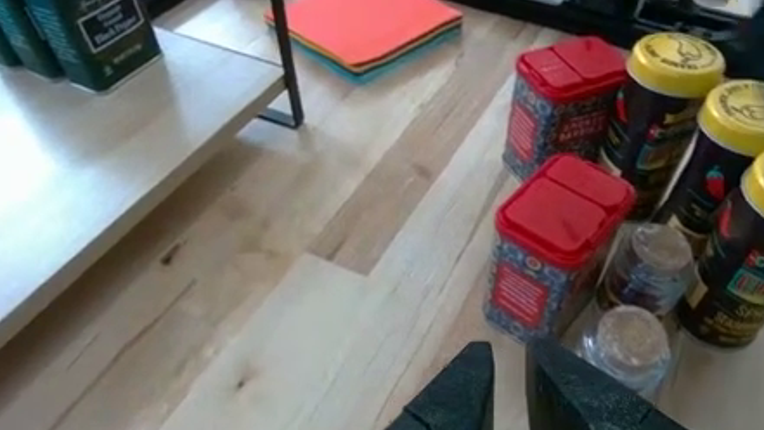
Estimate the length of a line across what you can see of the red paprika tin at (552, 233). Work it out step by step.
True size ~ 9.7 cm
Endpoints: (508, 331), (585, 162)
Size in the image = sqrt((585 - 508)**2 + (331 - 162)**2) = 186 px
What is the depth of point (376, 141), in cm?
41.4
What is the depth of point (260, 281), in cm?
33.1
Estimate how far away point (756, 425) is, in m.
0.288
